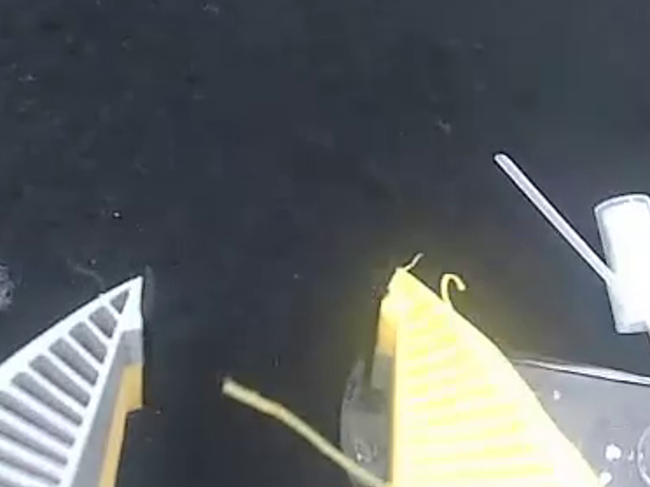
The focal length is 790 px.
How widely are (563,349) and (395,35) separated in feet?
0.366

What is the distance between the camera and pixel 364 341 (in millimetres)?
219

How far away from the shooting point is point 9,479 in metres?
0.089

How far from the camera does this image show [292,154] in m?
0.226

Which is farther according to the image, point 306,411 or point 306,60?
point 306,60

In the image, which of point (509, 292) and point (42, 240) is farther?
point (509, 292)

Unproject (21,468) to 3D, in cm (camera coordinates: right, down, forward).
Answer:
(-3.5, 2.6, 9.0)

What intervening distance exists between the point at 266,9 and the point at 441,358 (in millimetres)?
151

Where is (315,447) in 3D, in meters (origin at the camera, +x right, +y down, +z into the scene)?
(-0.003, 0.051, 0.203)

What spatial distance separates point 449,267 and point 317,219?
4.6 cm

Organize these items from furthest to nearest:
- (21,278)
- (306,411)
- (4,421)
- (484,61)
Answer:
(484,61) > (306,411) > (21,278) > (4,421)

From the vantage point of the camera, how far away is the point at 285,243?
0.216 meters

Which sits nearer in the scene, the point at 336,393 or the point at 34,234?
the point at 34,234

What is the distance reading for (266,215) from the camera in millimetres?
215

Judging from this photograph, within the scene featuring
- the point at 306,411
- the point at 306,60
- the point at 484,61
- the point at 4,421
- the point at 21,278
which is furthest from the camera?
the point at 484,61

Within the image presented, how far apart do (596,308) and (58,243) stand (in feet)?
0.563

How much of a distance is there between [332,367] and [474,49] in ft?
0.424

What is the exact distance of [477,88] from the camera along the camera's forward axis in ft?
0.895

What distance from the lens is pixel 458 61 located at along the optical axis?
10.72 inches

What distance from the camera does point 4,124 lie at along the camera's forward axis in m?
0.186

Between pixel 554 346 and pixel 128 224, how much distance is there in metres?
0.137

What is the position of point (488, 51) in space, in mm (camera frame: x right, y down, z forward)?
(57, -67, 281)

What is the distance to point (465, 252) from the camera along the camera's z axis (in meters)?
0.247
